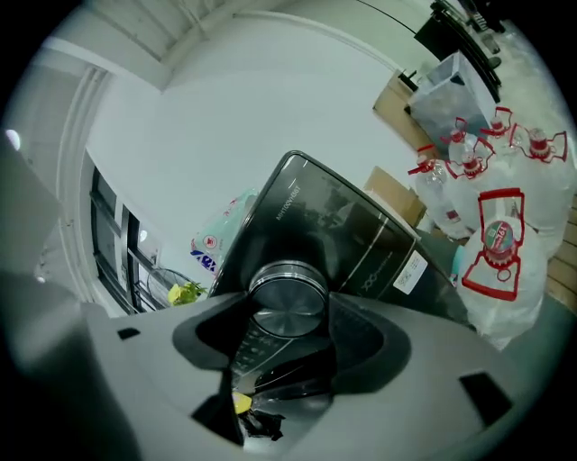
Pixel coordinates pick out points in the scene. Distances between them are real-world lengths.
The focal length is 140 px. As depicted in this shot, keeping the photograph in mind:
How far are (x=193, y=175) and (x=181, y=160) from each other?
0.554 ft

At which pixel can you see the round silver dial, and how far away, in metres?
(287, 296), 0.088 metres

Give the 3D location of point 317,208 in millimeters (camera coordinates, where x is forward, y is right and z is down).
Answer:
(99, 22, -15)

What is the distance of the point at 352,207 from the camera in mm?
97

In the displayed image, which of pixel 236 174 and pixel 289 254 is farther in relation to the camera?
pixel 236 174

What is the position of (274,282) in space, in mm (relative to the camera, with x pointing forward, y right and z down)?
(87, -9, 36)

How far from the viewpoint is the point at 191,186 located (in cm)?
81.9

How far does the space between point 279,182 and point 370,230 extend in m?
0.080

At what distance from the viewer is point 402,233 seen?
97mm

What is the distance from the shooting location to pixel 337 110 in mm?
686

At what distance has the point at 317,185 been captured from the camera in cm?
9.7

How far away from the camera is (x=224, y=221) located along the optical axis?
215 millimetres

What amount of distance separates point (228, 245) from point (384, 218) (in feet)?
0.711

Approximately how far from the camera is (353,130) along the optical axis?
0.711 metres

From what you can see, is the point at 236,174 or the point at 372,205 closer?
the point at 372,205

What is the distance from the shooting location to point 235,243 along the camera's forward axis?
0.106 m

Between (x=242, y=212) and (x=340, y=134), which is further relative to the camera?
(x=340, y=134)

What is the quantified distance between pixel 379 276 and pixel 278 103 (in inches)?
41.12
